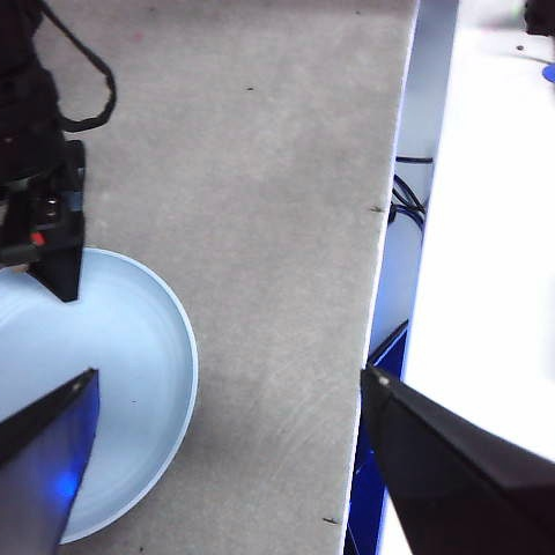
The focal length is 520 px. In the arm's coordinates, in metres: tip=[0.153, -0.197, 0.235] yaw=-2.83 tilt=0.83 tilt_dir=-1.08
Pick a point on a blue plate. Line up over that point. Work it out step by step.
Blue plate: pixel (9, 343)
Where the gripper would land: (299, 473)
Offset right in the picture ≈ -0.210 m
Offset up in the picture ≈ 0.095 m
Picture right, in the arm's axes = (cos(yaw), sin(yaw)) = (cos(-2.83), sin(-2.83)) = (-0.952, -0.307)
Picture up, in the arm's axes = (-sin(yaw), cos(yaw)) = (0.307, -0.952)
Move = offset right × picture right + offset up × picture up = -0.210 × (-0.952, -0.307) + 0.095 × (0.307, -0.952) = (0.229, -0.026) m
Target = tip + move = (0.153, -0.197) + (0.229, -0.026) = (0.382, -0.223) m
Distance to move = √(0.229² + (-0.026)²) = 0.230 m
Lined up to begin with (within 0.02 m)? 0.230 ≥ 0.02, so no
